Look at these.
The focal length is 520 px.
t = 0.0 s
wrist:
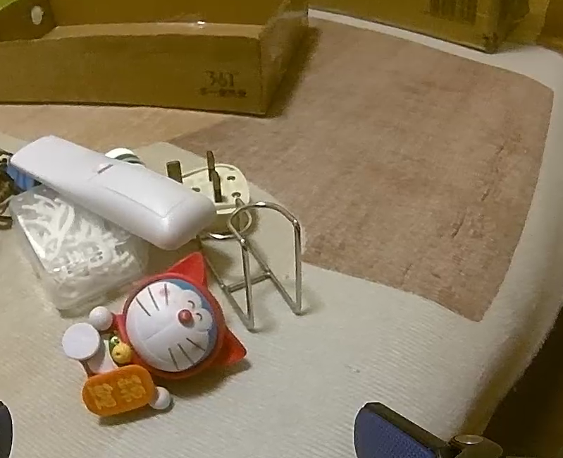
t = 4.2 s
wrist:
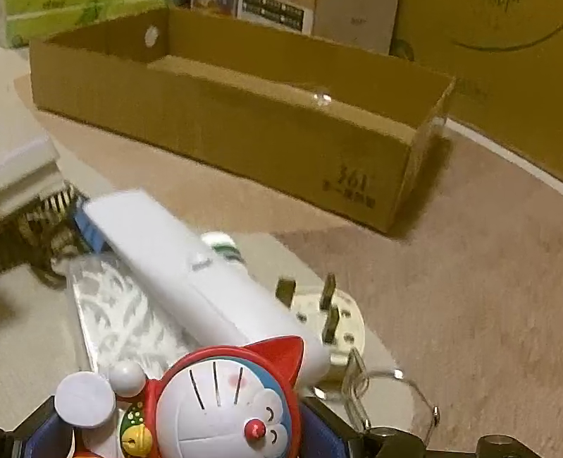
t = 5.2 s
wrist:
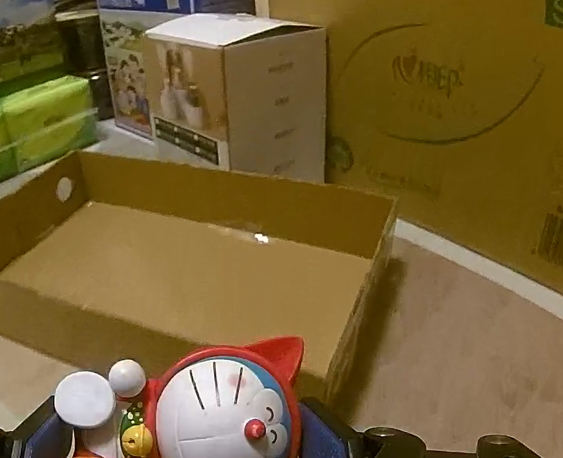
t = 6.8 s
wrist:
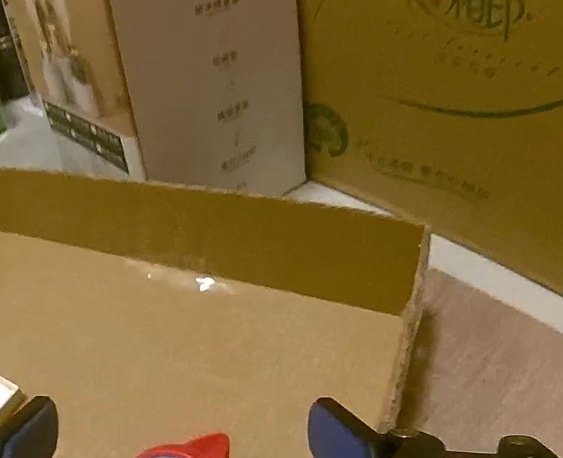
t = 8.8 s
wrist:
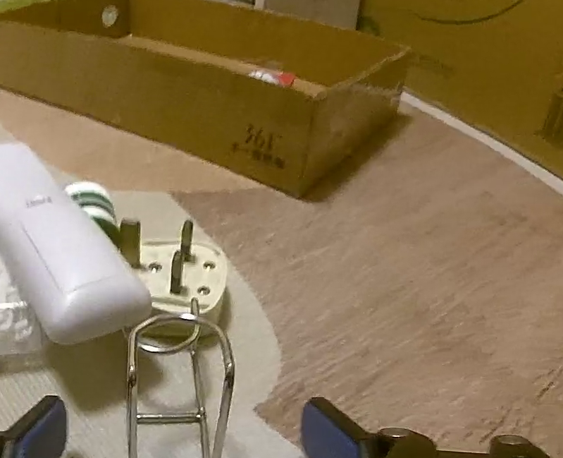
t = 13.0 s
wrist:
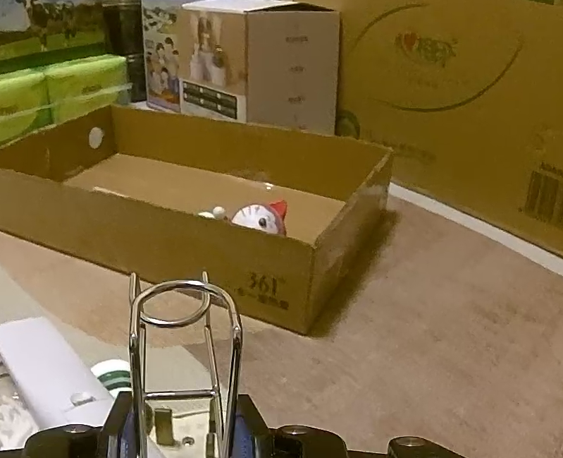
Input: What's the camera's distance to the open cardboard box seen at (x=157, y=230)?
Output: 355 millimeters.
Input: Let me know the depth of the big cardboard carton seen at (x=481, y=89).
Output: 475 millimeters.
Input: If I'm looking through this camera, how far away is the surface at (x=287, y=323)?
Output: 345 millimeters.
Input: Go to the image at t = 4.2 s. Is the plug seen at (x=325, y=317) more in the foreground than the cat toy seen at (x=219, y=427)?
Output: No.
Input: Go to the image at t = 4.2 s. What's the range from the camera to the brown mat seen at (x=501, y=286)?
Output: 330 millimeters.
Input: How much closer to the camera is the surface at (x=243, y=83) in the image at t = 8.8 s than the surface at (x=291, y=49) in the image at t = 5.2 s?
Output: 174 millimeters.
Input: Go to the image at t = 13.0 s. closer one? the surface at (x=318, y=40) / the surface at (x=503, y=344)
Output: The surface at (x=503, y=344).
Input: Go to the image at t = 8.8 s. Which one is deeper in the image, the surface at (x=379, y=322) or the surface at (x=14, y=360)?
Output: The surface at (x=379, y=322).
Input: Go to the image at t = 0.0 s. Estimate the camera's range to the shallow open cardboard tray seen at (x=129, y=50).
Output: 396 millimeters.
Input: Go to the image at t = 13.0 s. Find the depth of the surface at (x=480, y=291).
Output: 403 millimeters.
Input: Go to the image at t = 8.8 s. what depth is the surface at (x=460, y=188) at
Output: 382 millimeters.
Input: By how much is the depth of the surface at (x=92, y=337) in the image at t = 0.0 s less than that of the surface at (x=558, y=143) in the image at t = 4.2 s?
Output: 283 millimeters.
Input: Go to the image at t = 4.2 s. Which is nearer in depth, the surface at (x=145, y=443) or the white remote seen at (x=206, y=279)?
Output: The surface at (x=145, y=443).
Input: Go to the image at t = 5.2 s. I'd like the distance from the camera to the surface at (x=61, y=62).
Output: 690 millimeters.
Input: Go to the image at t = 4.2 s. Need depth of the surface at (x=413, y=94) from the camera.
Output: 507 millimeters.
